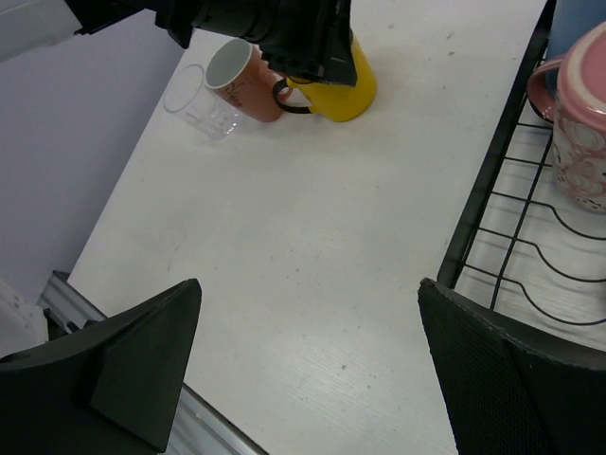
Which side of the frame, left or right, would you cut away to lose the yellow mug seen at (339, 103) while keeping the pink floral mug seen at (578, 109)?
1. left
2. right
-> 1. left
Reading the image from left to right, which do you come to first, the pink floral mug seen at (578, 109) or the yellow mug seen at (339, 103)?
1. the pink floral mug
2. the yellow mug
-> 2. the yellow mug
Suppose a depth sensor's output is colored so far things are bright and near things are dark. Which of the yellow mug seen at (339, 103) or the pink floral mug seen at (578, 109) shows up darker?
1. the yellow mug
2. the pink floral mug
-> 2. the pink floral mug
